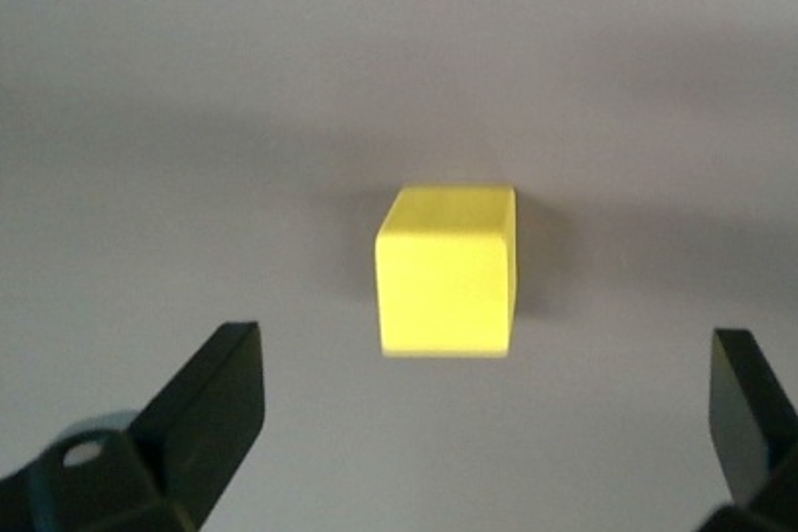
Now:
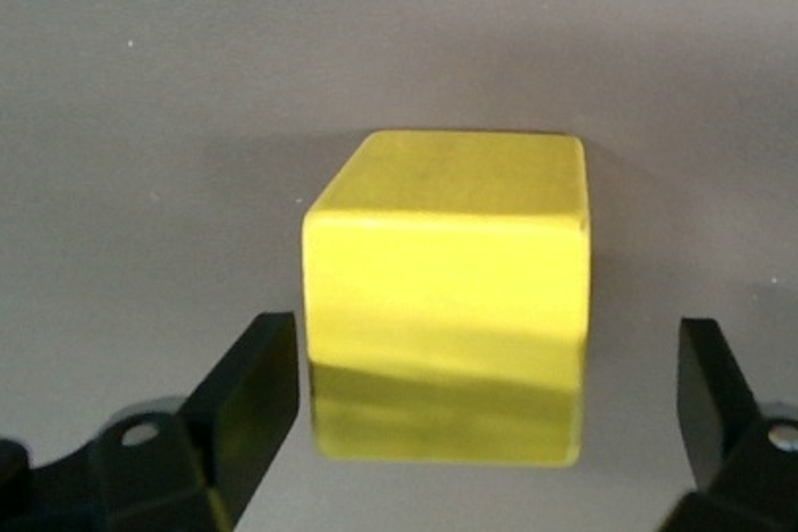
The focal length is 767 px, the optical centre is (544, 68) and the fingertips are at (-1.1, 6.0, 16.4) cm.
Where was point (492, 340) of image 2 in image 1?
[466, 297]
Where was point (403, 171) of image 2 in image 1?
[421, 210]
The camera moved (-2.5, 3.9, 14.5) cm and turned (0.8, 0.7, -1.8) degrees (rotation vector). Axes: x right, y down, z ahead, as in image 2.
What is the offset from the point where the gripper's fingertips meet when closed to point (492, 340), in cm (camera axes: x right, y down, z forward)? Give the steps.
Same point in image 1: (466, 297)
Lens distortion: small
Without the rotation = (466, 297) rotated by (-0.8, -0.7, 1.8) degrees = (449, 306)
Parallax in x = 449 - 492 = -43 px
Pixels from centre = 449 - 544 = -95 px
Depth = (focal length × move right - pixels from centre × move ahead) / parallax = (767 × (-2.5) - (-95) × 14.5) / (-43) = (-1917.5 - (-1377.5)) / (-43) = -540 / (-43) = 12.6 cm
Right of the camera = (x - centre x) × depth / focal length = (492 - 544) × 12.6 / 767 = -0.9 cm
Down from the camera = (y - centre y) × depth / focal length = (340 - 68) × 12.6 / 767 = 4.5 cm
From the fingertips = (right, down, depth) - fingertips = (-0.9, 4.5, 12.6) - (-1.1, 6.0, 16.4) = (0.2, -1.5, -3.8) cm
Would closing now pinch that exact spot? no
